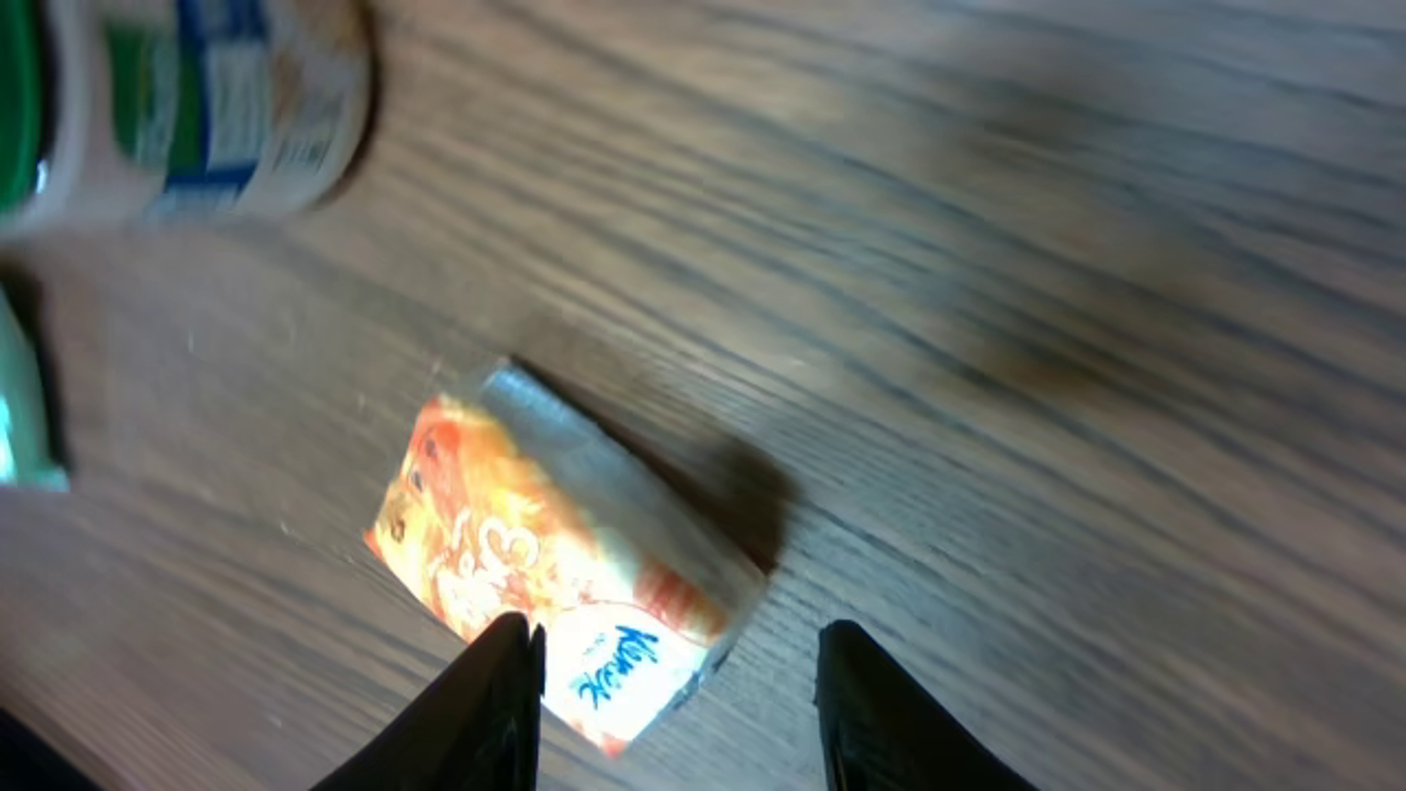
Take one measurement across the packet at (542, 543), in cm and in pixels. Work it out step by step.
Physical span ≈ 8.0 cm
Edge pixels: (413, 434), (702, 678)
Span in pixels = √((702 − 413)² + (678 − 434)²) = 378 px
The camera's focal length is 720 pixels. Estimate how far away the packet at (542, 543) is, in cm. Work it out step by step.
Distance = focal length × physical span ÷ span in pixels = 720 × 8.0 ÷ 378 = 15.2 cm
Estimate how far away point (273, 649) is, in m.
0.232
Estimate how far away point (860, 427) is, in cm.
13.4
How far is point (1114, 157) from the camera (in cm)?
10.6
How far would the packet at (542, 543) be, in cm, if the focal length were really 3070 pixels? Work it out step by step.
Distance = focal length × physical span ÷ span in pixels = 3070 × 8.0 ÷ 378 = 65.0 cm
